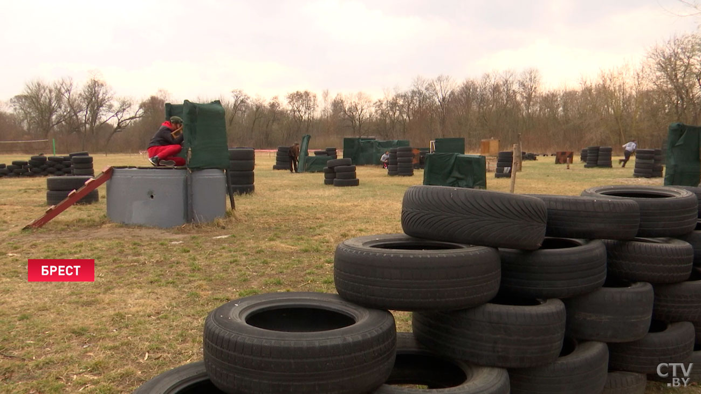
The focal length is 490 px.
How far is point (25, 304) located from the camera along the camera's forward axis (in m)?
4.90

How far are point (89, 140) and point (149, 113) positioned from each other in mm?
8150

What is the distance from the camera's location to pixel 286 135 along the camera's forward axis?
235 feet

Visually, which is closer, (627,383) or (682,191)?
(627,383)

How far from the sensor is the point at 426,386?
339cm

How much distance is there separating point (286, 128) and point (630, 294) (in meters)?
70.1

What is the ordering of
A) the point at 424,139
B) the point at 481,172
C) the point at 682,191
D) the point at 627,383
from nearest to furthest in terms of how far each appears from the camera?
the point at 627,383 < the point at 682,191 < the point at 481,172 < the point at 424,139

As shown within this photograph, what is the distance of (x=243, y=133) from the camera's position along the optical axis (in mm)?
70625

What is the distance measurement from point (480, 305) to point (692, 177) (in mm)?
13569

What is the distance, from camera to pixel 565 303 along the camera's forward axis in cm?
344

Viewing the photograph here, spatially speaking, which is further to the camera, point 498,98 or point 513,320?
point 498,98

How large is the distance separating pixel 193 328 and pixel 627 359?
3486mm

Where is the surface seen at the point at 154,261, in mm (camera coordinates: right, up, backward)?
(-2713, -888, -6789)

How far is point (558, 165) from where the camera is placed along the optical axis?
31.5m

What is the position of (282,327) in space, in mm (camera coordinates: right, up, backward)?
(-456, -879, -3305)

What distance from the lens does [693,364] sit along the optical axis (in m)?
3.85

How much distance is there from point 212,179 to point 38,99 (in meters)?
66.9

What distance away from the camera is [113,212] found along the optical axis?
371 inches

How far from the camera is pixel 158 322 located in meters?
4.42

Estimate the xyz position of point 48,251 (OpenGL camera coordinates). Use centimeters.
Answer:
(-447, -81, -726)

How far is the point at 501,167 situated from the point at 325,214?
14.2 meters

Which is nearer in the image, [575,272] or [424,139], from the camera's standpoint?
[575,272]

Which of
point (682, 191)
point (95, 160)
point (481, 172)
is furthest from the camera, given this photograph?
point (95, 160)
